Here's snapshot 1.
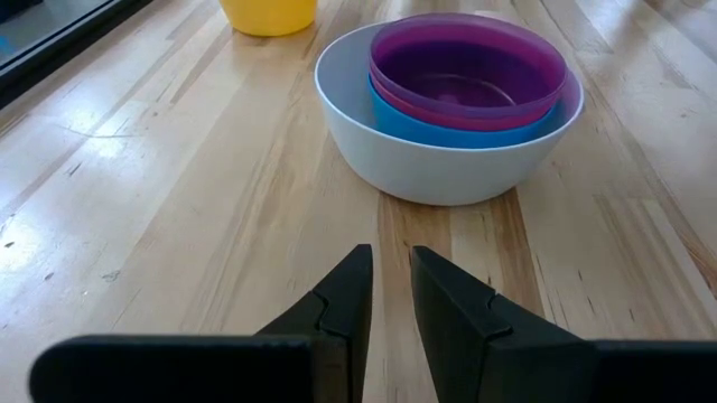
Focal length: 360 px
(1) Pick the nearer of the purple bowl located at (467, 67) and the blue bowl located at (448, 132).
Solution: The closer one is the blue bowl.
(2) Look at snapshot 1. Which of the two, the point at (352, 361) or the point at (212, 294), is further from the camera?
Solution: That's the point at (212, 294).
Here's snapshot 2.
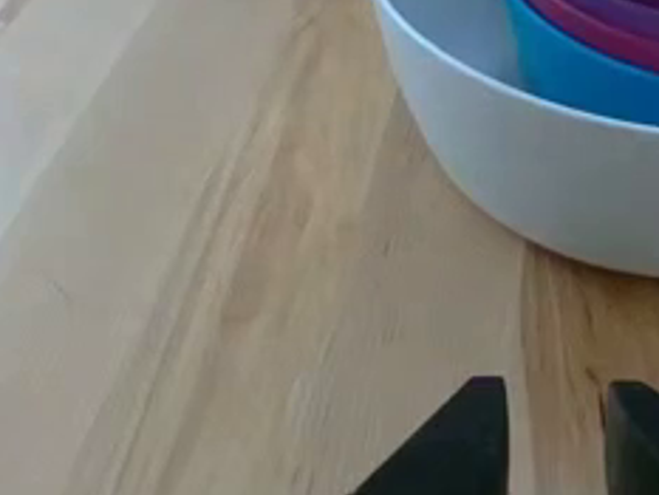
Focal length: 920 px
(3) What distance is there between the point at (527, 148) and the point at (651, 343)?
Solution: It's about 6 centimetres.
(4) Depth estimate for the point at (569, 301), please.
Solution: 21 centimetres from the camera.
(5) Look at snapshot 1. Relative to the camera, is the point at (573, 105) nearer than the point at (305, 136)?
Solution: Yes.
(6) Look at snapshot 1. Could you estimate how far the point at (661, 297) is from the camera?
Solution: Somewhere near 18 centimetres.
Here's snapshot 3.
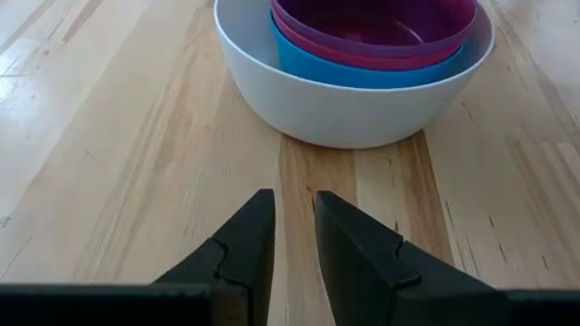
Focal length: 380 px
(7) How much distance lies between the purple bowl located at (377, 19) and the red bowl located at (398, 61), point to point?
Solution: Around 10 centimetres.
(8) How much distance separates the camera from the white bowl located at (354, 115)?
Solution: Roughly 19 centimetres from the viewpoint.
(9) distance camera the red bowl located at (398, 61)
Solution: Maybe 19 centimetres.
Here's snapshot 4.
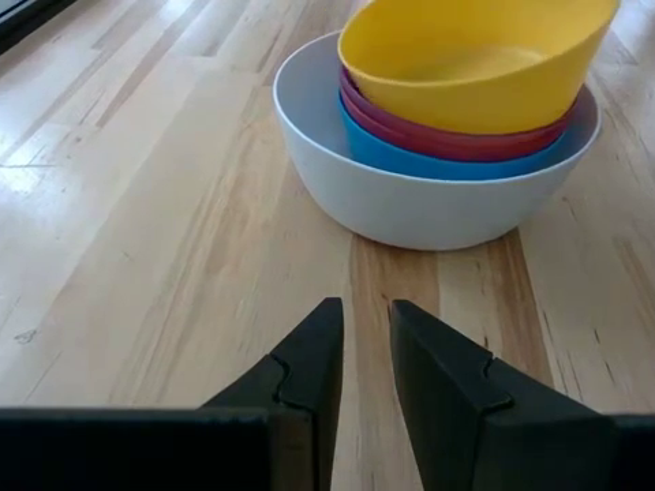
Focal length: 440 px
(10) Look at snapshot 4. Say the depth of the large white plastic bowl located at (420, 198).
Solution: 18 centimetres or so.
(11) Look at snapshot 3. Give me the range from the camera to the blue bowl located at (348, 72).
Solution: It's roughly 19 centimetres from the lens.
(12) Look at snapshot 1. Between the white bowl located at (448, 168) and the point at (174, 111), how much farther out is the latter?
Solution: Roughly 12 centimetres.
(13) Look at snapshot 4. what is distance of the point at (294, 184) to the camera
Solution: Estimated at 26 centimetres.
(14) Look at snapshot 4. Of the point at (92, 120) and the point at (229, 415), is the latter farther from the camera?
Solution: No.
